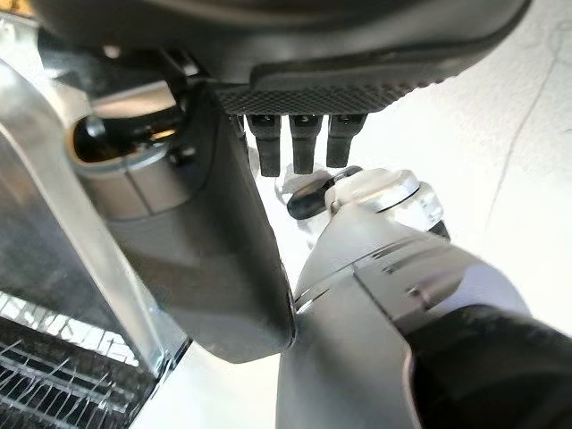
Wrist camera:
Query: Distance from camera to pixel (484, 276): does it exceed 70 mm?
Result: yes
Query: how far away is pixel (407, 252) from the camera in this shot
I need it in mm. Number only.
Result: 114
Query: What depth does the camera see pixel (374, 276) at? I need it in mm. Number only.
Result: 114
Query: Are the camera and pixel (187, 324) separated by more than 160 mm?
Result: no
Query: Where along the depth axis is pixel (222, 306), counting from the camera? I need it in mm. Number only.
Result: 76
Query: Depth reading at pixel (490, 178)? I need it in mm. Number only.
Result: 585
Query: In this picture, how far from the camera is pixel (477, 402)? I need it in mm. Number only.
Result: 73
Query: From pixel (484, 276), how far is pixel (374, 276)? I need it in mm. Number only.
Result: 41
